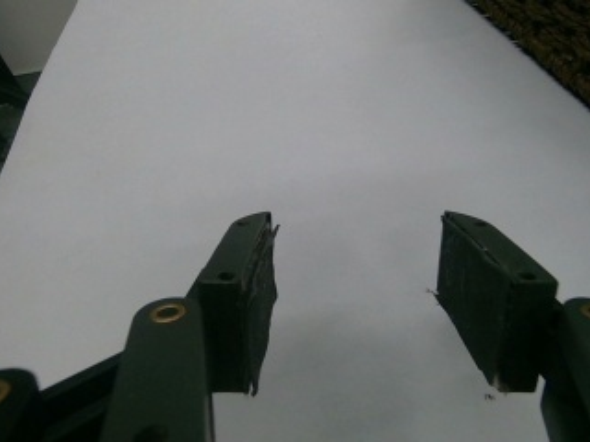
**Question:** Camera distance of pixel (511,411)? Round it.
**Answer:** roughly 0.11 meters

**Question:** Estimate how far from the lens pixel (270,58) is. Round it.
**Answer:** roughly 0.24 meters

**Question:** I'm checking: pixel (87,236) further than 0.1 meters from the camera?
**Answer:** yep

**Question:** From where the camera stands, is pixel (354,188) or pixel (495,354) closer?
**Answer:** pixel (495,354)

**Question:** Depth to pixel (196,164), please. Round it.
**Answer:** roughly 0.19 meters

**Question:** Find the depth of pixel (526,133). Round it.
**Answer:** roughly 0.17 meters

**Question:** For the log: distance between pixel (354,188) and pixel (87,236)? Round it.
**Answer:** roughly 0.11 meters

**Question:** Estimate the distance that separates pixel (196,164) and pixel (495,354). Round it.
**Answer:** roughly 0.15 meters

